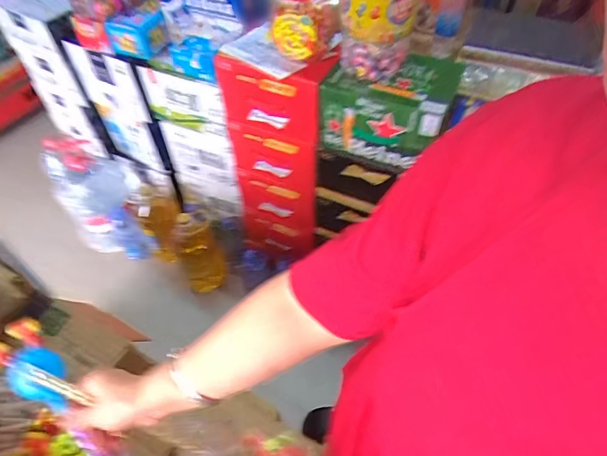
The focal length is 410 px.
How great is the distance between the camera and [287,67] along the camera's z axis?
2.984 feet

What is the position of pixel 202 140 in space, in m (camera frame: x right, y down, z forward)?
(-0.333, -0.287, 1.338)

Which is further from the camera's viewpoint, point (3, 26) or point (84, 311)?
point (3, 26)

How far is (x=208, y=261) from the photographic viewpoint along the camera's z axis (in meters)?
1.475

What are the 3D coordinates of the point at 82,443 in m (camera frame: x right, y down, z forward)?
(-0.260, 0.252, 0.477)

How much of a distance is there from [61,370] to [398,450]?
42.1cm

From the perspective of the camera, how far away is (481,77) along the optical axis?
0.974m

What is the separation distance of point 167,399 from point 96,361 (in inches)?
14.31

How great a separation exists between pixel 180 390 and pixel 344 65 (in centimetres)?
74.8

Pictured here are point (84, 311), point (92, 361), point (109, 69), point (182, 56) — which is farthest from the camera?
point (109, 69)

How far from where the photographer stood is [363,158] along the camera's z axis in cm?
96.1

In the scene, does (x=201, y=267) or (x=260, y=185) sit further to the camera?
(x=201, y=267)

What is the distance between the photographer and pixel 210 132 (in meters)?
1.287

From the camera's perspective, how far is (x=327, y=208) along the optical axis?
1157 millimetres

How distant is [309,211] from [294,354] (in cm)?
87.7

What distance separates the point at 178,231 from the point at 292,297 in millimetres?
1034

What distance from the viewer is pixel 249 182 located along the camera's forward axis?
1.240m

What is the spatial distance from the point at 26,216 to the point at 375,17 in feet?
5.136

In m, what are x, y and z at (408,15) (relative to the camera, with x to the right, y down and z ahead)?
(0.209, -0.421, 0.805)

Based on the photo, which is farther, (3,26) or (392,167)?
(3,26)

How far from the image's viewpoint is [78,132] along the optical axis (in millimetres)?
1739

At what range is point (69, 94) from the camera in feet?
5.125

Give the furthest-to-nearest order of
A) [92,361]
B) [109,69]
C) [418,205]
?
[109,69]
[92,361]
[418,205]
